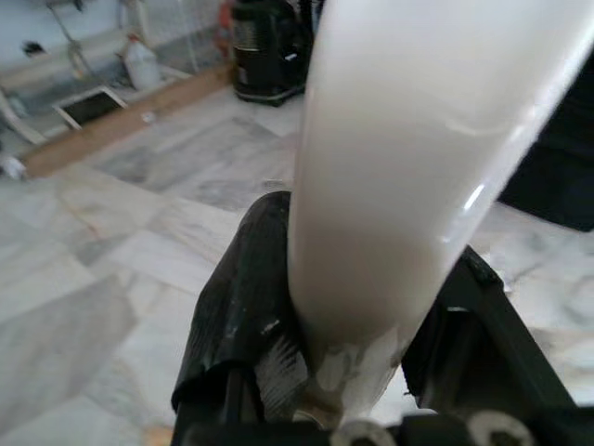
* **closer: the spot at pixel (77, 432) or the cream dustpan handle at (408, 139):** The cream dustpan handle at (408, 139).
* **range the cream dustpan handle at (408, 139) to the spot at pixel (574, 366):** 96.6 cm.
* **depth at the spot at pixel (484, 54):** 6.8 cm.
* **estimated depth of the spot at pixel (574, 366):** 79.4 cm.
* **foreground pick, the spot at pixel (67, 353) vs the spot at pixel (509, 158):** The spot at pixel (509, 158).
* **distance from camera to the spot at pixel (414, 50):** 6.9 cm.
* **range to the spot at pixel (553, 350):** 81.5 cm.
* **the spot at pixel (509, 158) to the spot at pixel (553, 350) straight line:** 94.2 cm.
